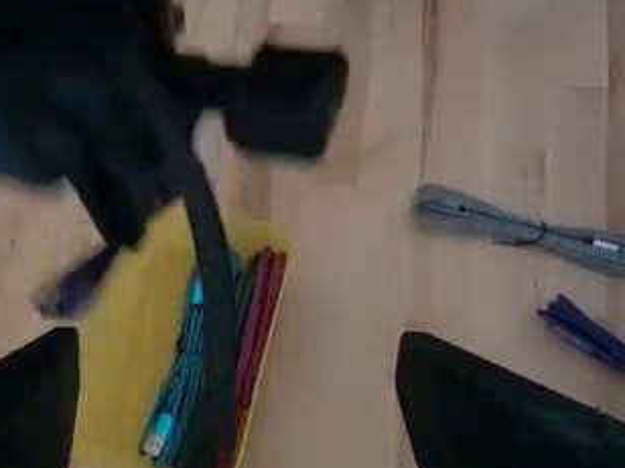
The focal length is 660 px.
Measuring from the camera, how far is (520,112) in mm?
571

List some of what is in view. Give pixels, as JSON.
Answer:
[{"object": "teal-blue cable", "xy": [183, 369]}]

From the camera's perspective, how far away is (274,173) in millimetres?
546

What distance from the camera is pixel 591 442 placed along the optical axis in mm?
74

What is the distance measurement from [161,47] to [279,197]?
0.326 m

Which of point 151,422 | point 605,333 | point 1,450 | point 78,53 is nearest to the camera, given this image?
point 1,450

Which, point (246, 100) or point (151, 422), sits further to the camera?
point (151, 422)

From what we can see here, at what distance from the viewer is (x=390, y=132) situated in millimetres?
563

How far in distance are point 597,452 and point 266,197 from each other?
1.550 ft

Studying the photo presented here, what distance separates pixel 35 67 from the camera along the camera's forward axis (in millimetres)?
179

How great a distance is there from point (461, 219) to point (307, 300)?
0.430 feet

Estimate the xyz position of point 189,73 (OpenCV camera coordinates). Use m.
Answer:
(-0.044, -0.057, 0.232)

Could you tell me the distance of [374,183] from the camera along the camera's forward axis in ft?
1.787

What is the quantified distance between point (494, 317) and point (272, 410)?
17.4cm

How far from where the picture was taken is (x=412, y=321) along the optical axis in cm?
50.3

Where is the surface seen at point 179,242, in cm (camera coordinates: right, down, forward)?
(-10.7, 0.6, 51.9)

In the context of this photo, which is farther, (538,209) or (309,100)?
(538,209)

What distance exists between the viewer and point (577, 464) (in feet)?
0.233
